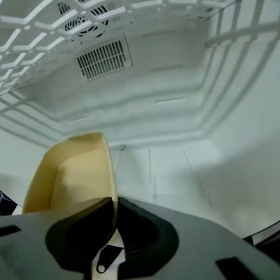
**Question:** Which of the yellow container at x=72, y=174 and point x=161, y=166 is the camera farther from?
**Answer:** Point x=161, y=166

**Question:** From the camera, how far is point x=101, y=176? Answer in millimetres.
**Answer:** 142 millimetres

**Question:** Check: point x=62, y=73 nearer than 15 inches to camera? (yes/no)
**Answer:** Yes

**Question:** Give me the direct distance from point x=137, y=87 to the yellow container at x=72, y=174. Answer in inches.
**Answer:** 7.8 inches

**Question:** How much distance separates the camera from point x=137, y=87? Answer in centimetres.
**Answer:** 19.4 centimetres

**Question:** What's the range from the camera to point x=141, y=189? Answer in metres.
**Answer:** 0.157 metres

